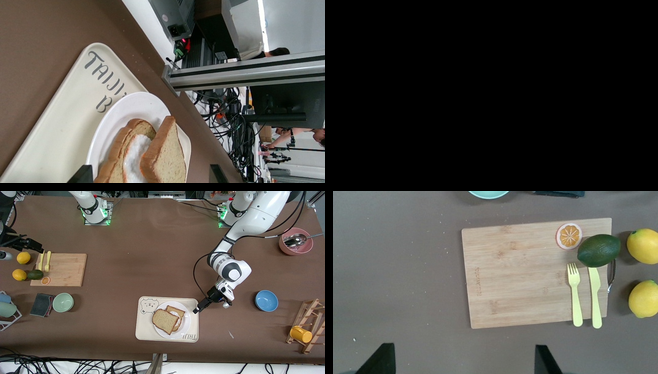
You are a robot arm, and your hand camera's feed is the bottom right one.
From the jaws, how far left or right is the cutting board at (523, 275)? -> 10.8 centimetres right, approximately.
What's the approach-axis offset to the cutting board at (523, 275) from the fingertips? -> Close to 37.9 centimetres.
